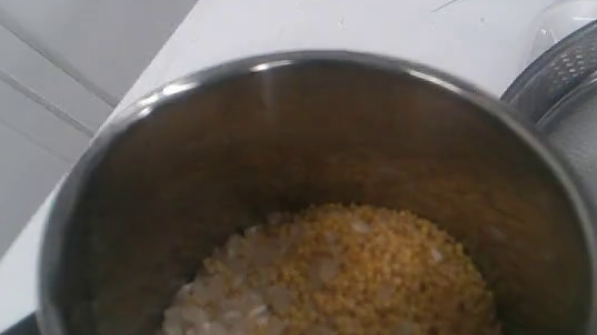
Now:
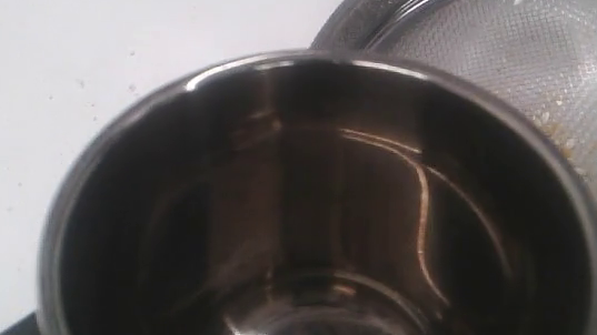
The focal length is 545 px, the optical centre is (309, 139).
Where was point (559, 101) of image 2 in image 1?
out of view
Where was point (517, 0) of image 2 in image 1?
out of view
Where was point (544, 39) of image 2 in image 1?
out of view
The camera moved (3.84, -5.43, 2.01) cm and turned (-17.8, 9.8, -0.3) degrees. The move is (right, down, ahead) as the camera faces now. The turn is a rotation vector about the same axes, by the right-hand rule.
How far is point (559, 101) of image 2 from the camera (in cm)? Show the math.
Match in image 1: out of view, so can't triangulate
Depth: about 25.6 cm
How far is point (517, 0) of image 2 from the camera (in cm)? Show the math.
Match in image 1: out of view, so can't triangulate
Depth: about 27.0 cm
